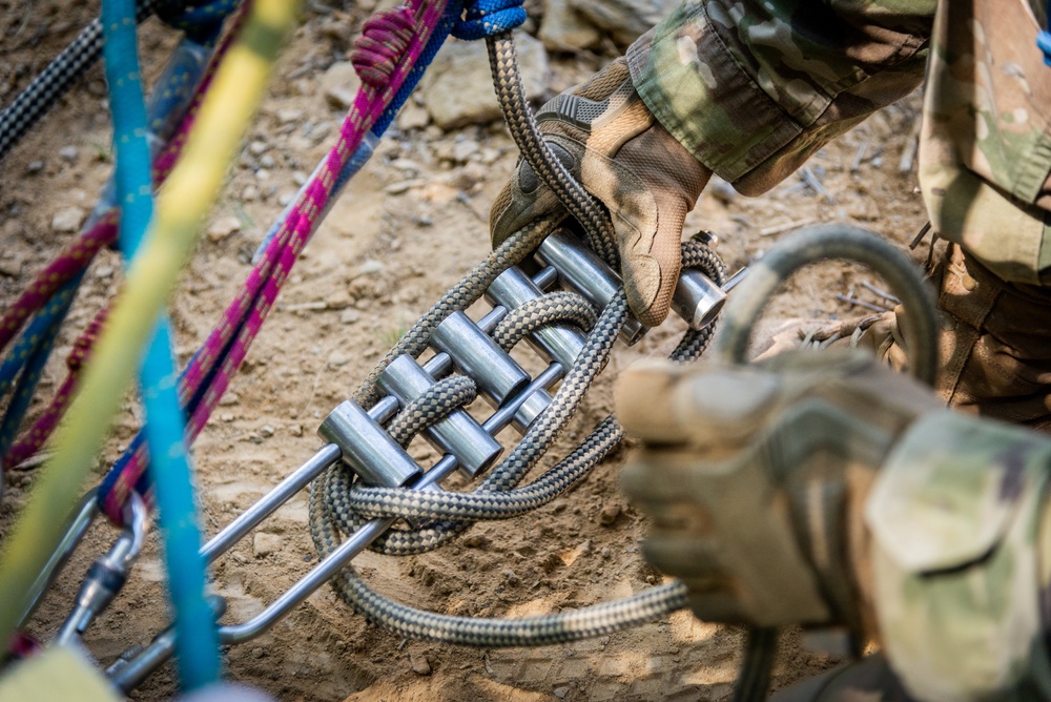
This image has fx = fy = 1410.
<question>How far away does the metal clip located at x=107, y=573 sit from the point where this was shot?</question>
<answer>613mm.</answer>
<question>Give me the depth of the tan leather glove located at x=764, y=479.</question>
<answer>521mm.</answer>
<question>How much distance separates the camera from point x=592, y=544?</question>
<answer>844mm.</answer>
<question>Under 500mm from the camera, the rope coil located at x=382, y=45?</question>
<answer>No.</answer>
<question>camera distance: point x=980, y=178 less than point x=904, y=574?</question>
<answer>No.</answer>
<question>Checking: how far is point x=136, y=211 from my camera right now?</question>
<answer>574mm.</answer>
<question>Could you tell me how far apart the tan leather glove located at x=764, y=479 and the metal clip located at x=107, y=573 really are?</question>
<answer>289mm.</answer>
